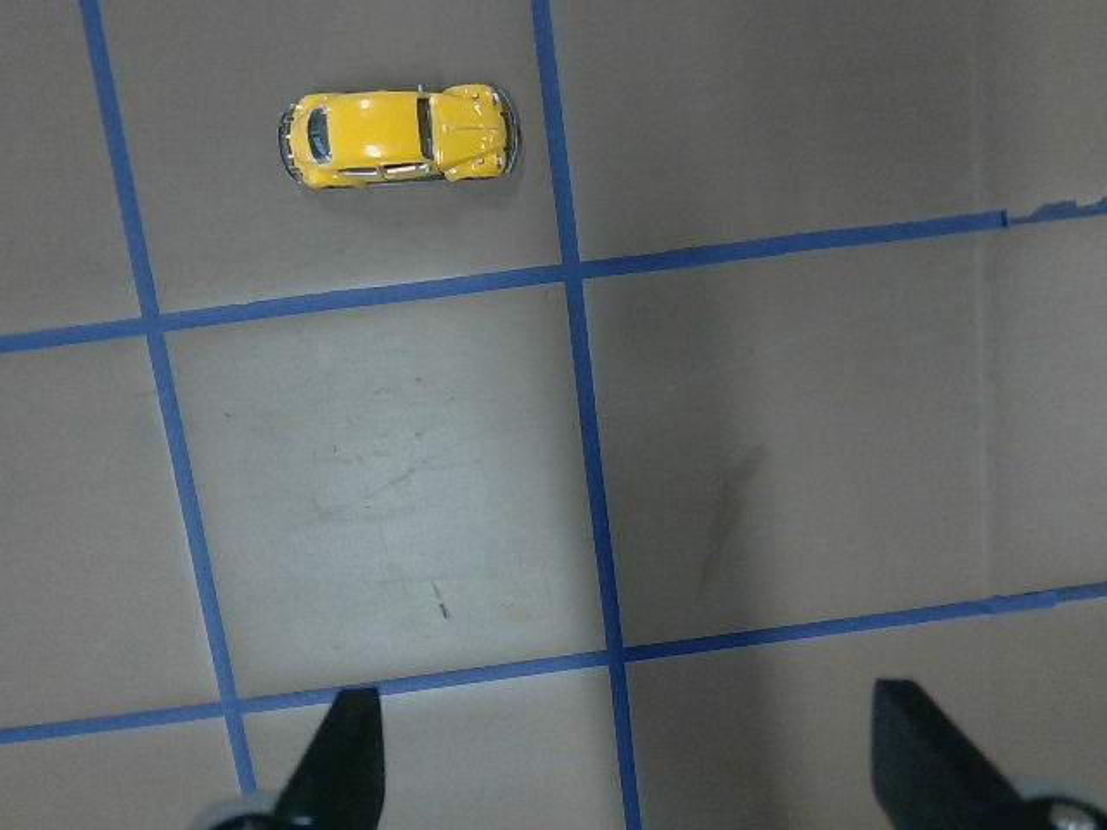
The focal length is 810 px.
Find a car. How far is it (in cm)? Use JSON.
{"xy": [343, 139], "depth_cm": 41.7}
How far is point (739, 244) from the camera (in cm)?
46.1
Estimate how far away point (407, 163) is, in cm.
42.3
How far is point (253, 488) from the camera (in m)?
0.47
